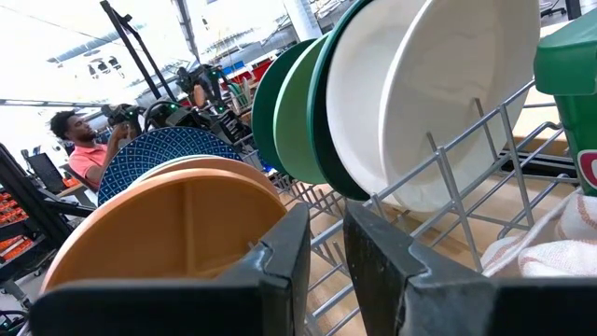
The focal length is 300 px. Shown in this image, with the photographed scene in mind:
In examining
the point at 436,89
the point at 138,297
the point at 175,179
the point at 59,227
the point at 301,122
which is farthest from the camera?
the point at 59,227

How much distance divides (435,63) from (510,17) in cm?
9.2

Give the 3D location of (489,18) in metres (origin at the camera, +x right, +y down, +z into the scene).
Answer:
(0.169, -0.131, 0.263)

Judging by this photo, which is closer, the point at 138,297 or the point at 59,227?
the point at 138,297

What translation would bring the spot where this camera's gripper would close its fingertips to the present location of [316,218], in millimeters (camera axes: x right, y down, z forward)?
(22, 65, 387)

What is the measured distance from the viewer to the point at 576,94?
17.3 centimetres

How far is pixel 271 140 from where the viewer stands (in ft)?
1.68

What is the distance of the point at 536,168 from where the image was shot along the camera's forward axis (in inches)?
13.54

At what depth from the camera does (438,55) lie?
0.825 ft

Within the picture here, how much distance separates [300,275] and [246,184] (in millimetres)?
163

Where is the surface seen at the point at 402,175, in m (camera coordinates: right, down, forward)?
(0.096, 0.007, 0.275)

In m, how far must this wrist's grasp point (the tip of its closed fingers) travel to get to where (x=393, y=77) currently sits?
0.15

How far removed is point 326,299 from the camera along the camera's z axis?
33.4cm

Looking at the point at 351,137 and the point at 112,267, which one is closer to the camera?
the point at 112,267

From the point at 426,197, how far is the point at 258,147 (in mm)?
302

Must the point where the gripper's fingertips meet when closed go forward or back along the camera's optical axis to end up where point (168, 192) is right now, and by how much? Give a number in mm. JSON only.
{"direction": "forward", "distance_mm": 109}

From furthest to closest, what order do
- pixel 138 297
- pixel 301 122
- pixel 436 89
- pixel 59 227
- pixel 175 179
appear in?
pixel 59 227
pixel 301 122
pixel 436 89
pixel 175 179
pixel 138 297

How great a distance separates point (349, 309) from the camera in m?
0.31

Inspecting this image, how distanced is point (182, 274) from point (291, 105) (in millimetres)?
256

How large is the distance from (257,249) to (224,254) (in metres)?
0.20

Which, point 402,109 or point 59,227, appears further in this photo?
point 59,227

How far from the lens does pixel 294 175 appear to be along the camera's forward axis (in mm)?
454

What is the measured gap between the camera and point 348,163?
291 millimetres

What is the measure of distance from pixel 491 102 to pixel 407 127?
0.12 m

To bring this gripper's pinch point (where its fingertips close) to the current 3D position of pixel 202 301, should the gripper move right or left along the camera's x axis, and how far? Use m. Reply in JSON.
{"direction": "left", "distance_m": 0.021}

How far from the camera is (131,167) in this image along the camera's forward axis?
0.46 m

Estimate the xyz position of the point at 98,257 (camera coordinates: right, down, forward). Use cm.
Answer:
(-13.4, 6.0, 20.3)
